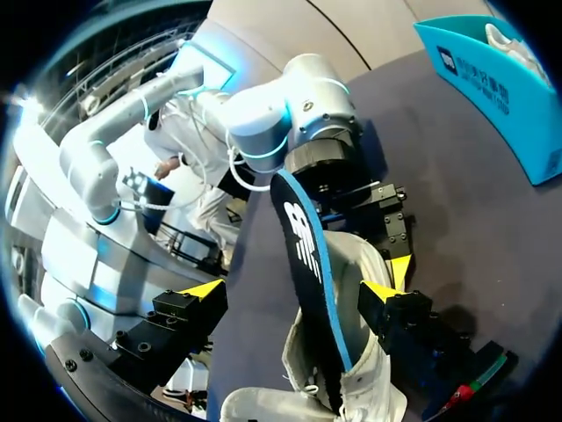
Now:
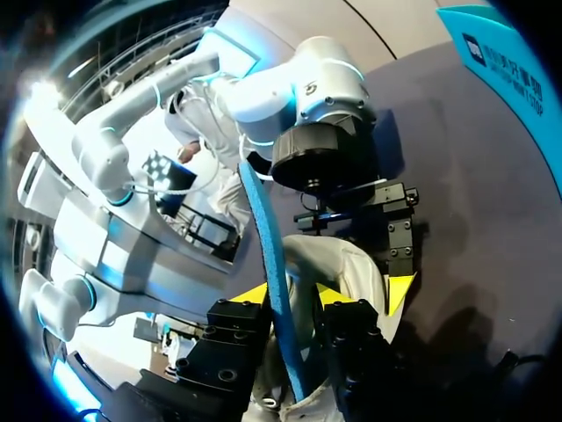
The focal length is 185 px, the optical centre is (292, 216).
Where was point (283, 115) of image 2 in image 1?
[276, 129]
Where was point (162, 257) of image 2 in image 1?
[153, 275]
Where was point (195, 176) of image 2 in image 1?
[173, 193]
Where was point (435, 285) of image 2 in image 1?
[427, 264]
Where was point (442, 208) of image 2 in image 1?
[424, 202]
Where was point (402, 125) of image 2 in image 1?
[382, 133]
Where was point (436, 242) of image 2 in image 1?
[423, 229]
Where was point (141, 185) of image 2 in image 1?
[128, 201]
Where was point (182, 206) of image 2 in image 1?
[161, 224]
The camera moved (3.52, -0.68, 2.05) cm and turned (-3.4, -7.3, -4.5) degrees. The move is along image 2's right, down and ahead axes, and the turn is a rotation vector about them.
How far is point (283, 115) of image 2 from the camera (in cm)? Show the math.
Same point in image 1: (276, 129)
Lens distortion: too large to triangulate
Estimated depth ≈ 25.1 cm
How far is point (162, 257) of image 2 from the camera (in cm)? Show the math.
Same point in image 1: (153, 275)
Lens distortion: too large to triangulate
Estimated depth ≈ 56.3 cm
